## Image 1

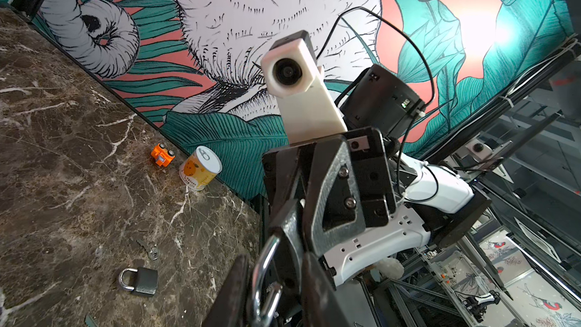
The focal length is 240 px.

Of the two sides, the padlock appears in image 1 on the left.
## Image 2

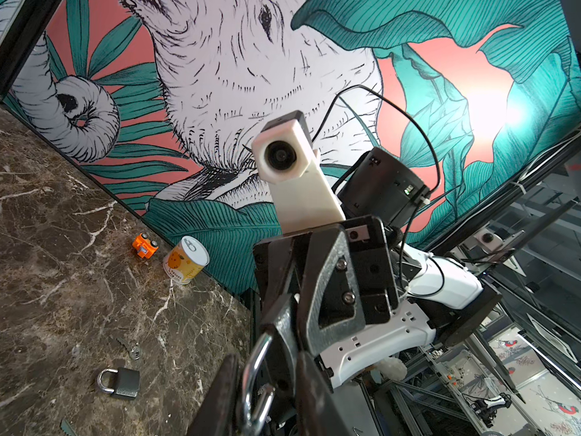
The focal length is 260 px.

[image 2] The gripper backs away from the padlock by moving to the right.
